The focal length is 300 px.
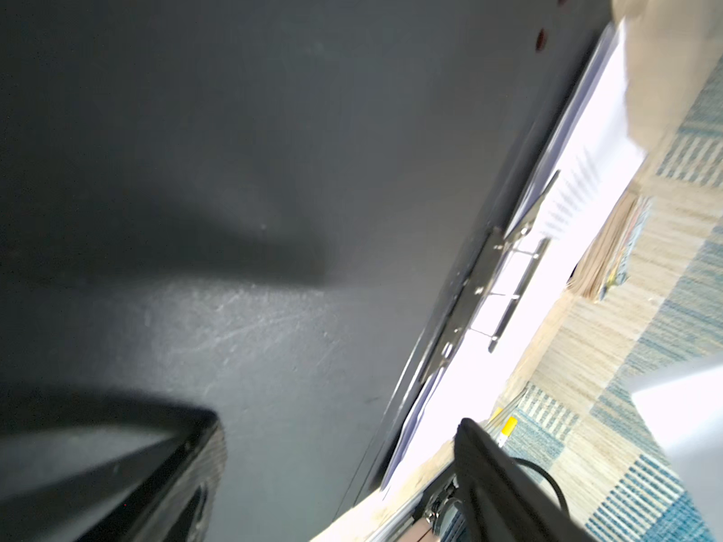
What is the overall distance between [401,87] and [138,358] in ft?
0.280

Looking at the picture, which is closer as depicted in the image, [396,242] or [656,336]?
[396,242]

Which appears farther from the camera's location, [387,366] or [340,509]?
[340,509]

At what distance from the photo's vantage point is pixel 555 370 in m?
0.674

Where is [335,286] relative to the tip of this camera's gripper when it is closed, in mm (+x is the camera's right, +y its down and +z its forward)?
(-1, -44, 1)

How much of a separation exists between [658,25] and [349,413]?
0.253m

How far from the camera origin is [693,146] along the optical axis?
21.51 inches

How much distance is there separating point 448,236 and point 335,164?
7.2 cm

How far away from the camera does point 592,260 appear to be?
400 millimetres

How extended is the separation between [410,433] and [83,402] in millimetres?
193

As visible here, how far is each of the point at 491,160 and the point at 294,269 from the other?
9.2 centimetres

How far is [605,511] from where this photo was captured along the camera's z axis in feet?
2.070

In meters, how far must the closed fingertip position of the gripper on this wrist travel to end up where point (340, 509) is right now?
0.134

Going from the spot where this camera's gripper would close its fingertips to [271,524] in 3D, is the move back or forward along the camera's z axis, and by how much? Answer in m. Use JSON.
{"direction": "forward", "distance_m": 0.043}

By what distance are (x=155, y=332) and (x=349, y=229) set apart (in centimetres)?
5.3

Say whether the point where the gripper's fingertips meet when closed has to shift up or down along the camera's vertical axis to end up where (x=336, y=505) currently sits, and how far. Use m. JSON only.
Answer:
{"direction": "down", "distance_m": 0.083}

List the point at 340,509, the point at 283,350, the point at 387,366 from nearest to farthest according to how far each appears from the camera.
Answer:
the point at 283,350 < the point at 387,366 < the point at 340,509

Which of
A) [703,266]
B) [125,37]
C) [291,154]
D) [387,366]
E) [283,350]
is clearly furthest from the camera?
[703,266]

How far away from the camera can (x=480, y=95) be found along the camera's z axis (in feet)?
0.327

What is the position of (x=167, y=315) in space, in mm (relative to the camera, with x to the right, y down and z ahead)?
(-42, 9, 63)

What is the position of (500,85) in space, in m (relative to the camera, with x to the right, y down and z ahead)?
(0.046, -0.058, 0.104)

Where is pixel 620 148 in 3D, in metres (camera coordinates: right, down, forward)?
(0.183, -0.082, 0.227)

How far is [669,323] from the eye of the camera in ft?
1.853

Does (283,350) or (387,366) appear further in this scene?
(387,366)

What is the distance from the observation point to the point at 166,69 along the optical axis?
4.4 centimetres

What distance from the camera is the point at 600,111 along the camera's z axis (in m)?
0.162

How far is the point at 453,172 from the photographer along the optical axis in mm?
110
